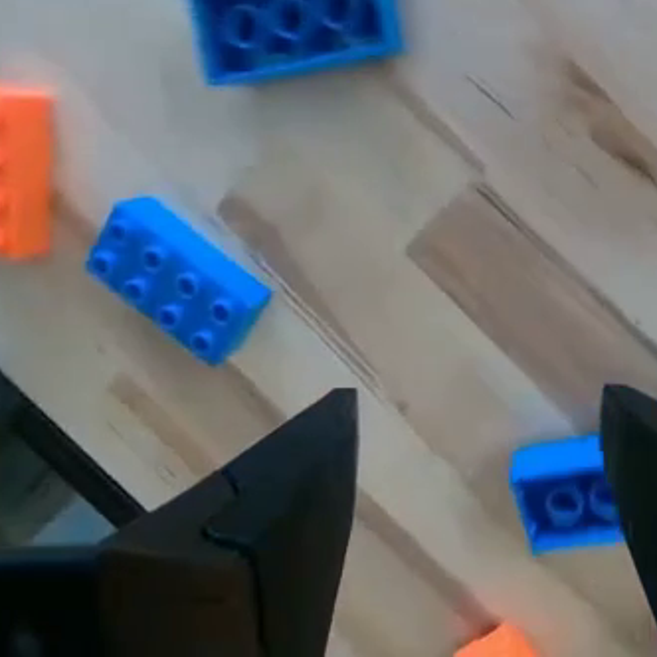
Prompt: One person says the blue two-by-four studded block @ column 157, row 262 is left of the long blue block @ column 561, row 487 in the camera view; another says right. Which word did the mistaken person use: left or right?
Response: Right.

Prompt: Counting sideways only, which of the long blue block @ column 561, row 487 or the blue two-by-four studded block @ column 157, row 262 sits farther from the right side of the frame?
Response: The blue two-by-four studded block.

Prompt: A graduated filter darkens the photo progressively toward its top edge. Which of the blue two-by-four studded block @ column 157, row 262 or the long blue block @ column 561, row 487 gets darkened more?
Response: The blue two-by-four studded block.

